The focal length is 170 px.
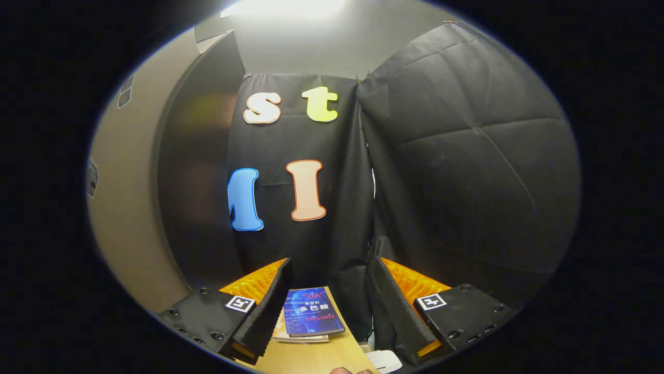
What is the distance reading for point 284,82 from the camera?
72.7 centimetres

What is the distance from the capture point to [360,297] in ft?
2.48

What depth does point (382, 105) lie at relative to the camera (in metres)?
0.63

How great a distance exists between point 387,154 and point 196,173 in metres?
0.66

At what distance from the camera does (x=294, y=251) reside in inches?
29.88

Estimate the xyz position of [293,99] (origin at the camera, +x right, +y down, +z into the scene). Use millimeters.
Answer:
(-212, -554, 751)

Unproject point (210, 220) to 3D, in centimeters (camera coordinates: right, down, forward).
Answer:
(-31.6, 8.7, 33.8)

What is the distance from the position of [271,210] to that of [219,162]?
0.38m

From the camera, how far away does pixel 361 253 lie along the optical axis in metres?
0.78

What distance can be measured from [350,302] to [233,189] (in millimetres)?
920

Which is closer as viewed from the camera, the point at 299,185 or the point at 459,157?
the point at 459,157

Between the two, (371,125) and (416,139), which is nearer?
(416,139)

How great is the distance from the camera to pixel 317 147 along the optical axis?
791mm

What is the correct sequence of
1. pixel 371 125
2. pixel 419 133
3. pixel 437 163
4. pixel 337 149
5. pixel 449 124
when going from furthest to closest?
pixel 337 149 > pixel 371 125 > pixel 419 133 > pixel 437 163 > pixel 449 124

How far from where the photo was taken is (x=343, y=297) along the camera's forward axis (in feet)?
2.57

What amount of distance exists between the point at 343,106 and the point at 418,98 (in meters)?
0.51

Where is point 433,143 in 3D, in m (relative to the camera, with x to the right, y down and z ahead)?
(0.295, -0.158, 0.406)

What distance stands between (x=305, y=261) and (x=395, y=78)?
106.9 cm

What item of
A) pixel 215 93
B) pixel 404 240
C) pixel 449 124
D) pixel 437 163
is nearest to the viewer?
pixel 215 93

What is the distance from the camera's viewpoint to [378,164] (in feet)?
2.34

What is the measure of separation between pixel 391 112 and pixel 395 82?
0.17 meters

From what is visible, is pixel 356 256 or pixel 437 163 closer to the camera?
pixel 437 163

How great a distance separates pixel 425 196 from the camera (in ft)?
1.53
